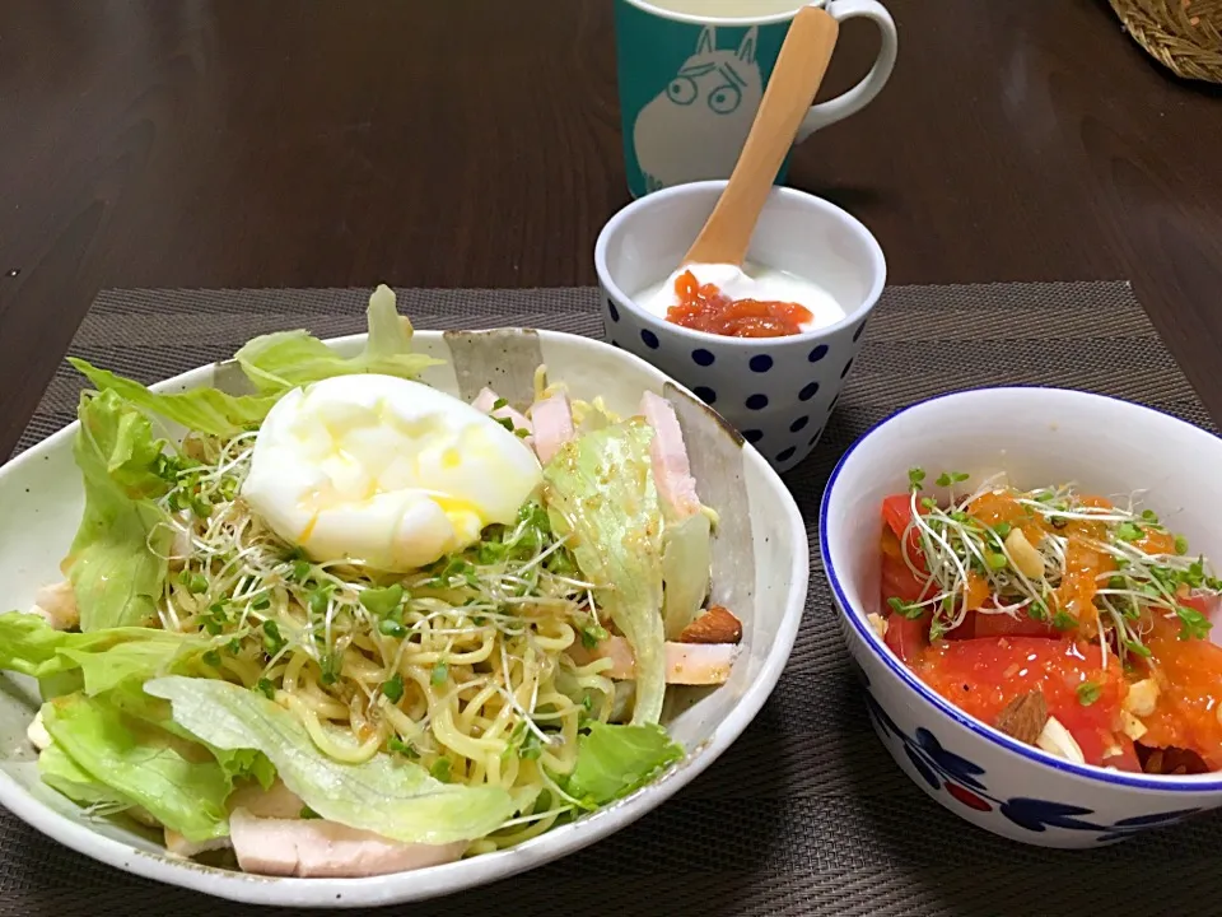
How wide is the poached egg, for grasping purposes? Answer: ~0.049 m.
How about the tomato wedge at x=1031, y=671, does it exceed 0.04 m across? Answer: No.
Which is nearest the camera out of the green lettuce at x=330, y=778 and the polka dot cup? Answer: The green lettuce.
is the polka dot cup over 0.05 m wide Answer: Yes.
